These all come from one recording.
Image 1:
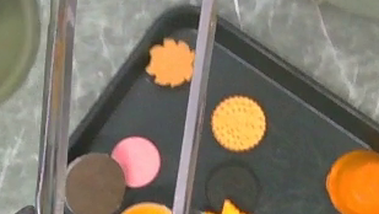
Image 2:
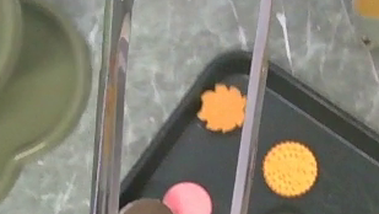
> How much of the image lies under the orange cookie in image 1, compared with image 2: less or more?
more
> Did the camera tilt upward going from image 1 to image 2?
yes
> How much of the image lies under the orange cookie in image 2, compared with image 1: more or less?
less
